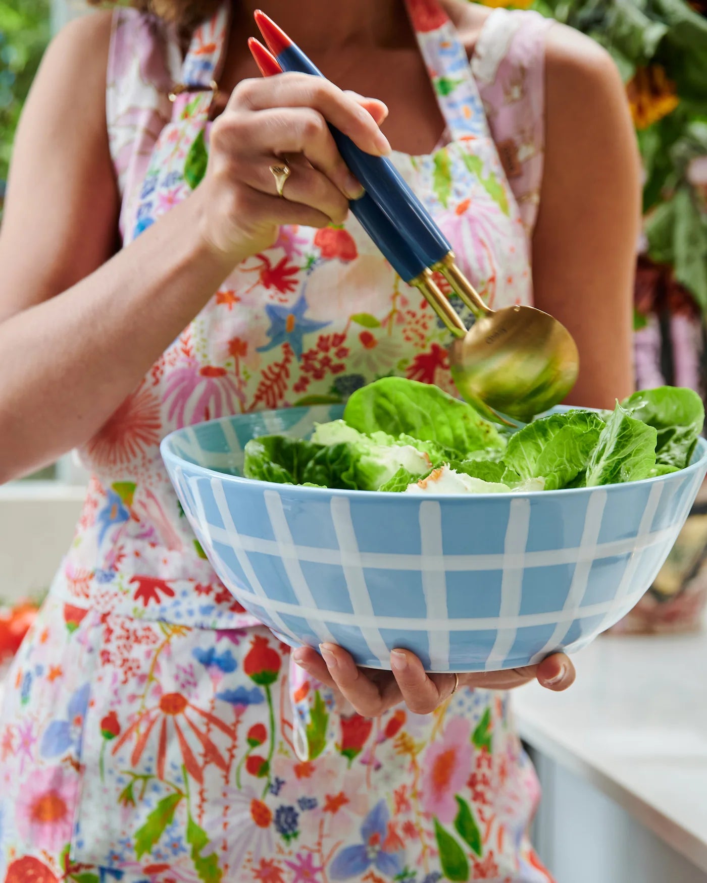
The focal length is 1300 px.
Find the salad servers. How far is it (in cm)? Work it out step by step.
Location: (418, 250)
Opposite edges: (255, 13), (545, 409)
Size in the image = √((545 − 255)² + (409 − 13)²) = 491 px
Physical size ≈ 24.8 cm
Depth = focal length × physical size ÷ size in the image = 1300 × 24.8 ÷ 491 = 65.7 cm
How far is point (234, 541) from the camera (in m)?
0.574
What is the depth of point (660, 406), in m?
0.665
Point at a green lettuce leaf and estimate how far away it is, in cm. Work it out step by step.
Location: (420, 416)
Opposite edges: (349, 398), (503, 437)
Size in the image = √((503 − 349)² + (437 − 398)²) = 159 px
Physical size ≈ 8.6 cm
Depth = focal length × physical size ÷ size in the image = 1300 × 8.6 ÷ 159 = 70.3 cm
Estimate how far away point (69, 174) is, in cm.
77.0
